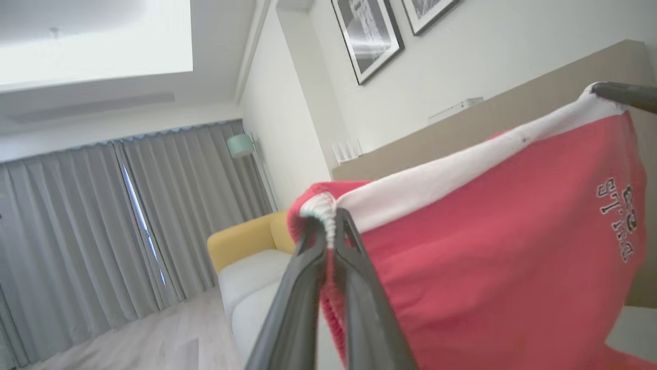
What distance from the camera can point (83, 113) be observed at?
2660 millimetres

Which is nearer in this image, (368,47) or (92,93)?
(368,47)

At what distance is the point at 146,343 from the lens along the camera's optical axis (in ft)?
6.500

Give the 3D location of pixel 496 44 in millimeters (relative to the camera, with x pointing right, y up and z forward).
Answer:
(684, 618, 993)

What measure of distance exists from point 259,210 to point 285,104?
70.85 inches

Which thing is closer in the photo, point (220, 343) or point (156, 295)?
point (220, 343)

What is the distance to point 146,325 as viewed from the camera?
2.447 meters

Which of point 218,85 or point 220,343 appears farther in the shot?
point 218,85

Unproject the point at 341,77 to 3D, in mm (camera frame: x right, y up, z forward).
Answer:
(95, 881, 1857)

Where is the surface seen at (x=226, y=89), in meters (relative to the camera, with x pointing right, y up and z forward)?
(-1.318, 1.377, 3.208)

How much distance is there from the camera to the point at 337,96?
1.954m

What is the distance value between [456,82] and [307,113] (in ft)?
3.448

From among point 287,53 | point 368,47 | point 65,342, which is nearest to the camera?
point 368,47

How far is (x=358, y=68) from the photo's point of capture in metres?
1.637

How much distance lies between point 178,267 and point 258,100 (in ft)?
7.222

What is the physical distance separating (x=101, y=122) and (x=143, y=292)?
6.642 ft

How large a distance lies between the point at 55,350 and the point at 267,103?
129.95 inches

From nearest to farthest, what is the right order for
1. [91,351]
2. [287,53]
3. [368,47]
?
[368,47], [287,53], [91,351]

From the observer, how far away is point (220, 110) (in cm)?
343.2

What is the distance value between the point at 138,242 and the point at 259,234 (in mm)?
1526

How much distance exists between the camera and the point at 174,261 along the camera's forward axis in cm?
298.1

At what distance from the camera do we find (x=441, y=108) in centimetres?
127.7

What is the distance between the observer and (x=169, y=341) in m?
1.894
